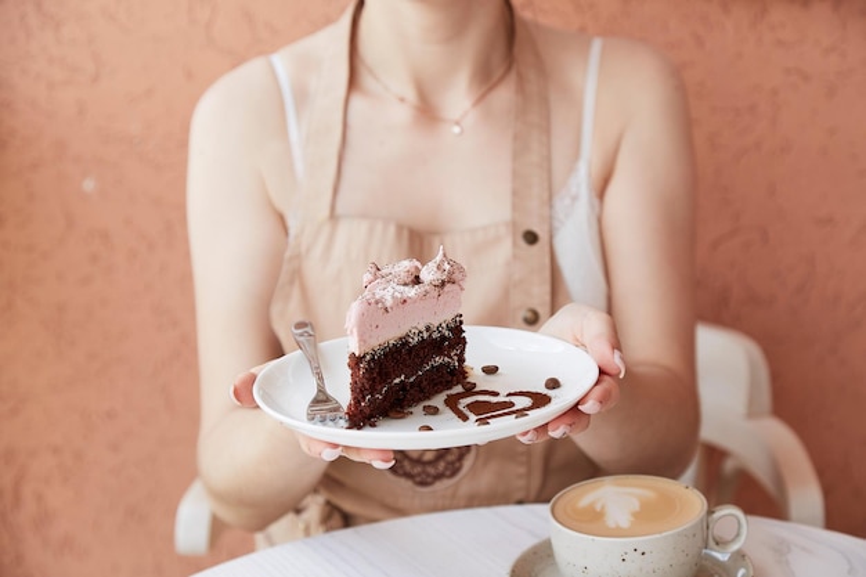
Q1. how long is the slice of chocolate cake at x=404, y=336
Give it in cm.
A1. 13.3 centimetres

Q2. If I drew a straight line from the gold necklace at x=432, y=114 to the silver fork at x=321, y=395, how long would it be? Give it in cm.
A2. 38.6 centimetres

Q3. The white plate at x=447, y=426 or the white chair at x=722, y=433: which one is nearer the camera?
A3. the white plate

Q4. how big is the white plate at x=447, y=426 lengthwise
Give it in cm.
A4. 22.6 centimetres

